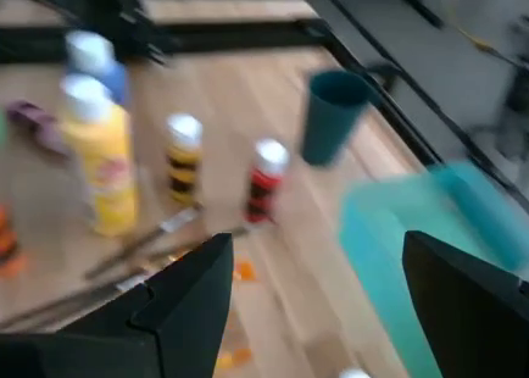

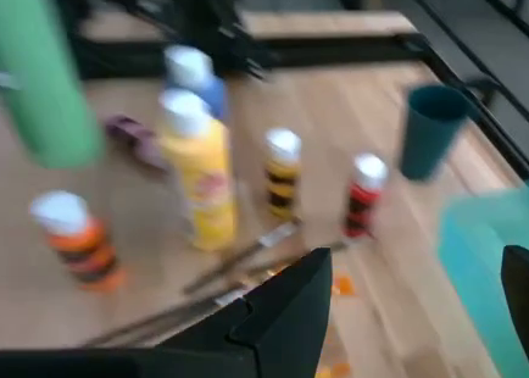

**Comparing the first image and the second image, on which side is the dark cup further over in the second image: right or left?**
Right.

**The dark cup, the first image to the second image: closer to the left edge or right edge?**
Right edge.

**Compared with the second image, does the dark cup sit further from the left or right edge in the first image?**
Right.

